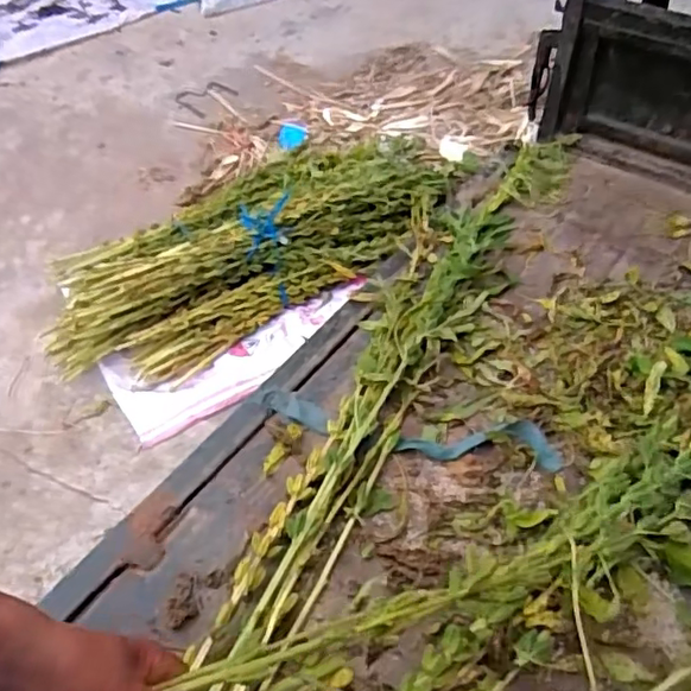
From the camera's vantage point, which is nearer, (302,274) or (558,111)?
(558,111)

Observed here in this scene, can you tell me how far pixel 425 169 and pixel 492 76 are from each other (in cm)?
65.4

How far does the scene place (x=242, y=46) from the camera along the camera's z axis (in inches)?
105.39

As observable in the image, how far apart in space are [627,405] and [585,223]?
1.344 ft

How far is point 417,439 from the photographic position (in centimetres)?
89.9

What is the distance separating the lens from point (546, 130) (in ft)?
4.50

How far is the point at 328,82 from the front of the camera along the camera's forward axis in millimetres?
2472

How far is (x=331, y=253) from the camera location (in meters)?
1.74

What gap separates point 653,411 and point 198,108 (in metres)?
1.90

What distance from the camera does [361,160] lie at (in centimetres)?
201.6

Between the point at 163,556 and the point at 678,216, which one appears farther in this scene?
the point at 678,216

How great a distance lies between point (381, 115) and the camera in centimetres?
226.1

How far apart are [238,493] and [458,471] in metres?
0.28

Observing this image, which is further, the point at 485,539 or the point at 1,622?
the point at 485,539

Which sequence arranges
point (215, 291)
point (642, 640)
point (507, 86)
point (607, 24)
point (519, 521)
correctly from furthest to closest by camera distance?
point (507, 86) > point (215, 291) > point (607, 24) > point (519, 521) > point (642, 640)

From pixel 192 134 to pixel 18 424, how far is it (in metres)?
1.14

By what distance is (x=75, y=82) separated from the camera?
249.7 centimetres

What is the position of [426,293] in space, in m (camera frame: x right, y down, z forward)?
(0.120, -0.076, 1.014)

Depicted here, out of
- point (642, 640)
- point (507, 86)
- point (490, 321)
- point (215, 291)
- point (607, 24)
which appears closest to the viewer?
point (642, 640)

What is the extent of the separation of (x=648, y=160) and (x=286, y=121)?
50.95 inches

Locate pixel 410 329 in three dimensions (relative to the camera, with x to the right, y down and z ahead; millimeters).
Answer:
(92, -23, 984)

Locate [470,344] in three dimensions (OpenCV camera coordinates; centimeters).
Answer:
(18.2, -0.1, 100.2)

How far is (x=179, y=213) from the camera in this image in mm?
1890
